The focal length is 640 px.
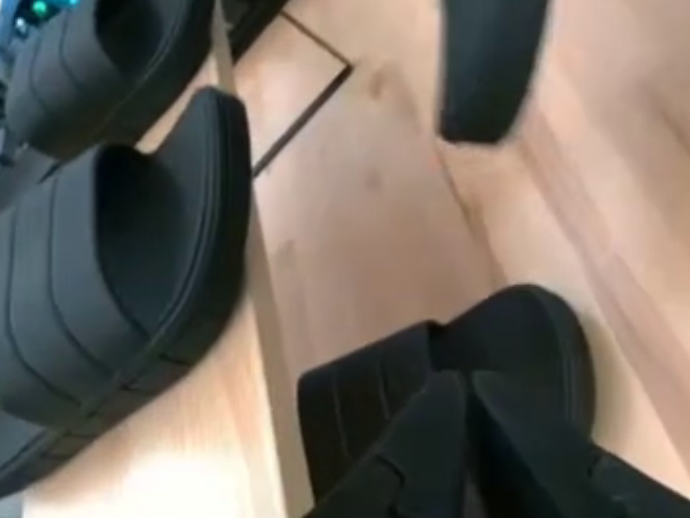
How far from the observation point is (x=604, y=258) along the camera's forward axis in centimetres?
30.5

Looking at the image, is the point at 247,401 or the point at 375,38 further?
the point at 375,38

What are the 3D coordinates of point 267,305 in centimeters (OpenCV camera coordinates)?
(-2.9, 1.8, 24.5)

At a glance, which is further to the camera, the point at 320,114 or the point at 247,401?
the point at 320,114

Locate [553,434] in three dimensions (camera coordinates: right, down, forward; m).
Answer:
(0.026, 0.022, 0.077)

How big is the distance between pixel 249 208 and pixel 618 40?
0.235 metres

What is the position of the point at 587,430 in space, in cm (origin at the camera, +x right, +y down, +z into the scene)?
(10.7, 7.5, 26.8)

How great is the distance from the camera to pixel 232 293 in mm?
243

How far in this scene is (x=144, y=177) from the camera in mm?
267

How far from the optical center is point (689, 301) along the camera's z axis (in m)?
0.268

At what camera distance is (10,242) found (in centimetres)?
27.5

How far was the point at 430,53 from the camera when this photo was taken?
464 mm

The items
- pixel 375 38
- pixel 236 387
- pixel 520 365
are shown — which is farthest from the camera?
pixel 375 38

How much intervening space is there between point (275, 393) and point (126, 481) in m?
0.090

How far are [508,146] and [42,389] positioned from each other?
275mm

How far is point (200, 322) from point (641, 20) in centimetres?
28.3

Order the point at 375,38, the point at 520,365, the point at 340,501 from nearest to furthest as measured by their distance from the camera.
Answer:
the point at 340,501, the point at 520,365, the point at 375,38

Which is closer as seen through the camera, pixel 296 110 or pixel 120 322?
pixel 120 322

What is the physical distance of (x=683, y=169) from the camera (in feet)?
0.954

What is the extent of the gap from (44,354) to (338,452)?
0.153 m

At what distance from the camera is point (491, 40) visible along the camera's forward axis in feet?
0.643

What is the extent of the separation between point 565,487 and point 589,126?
1.024 ft

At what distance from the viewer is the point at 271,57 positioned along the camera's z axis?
2.129ft
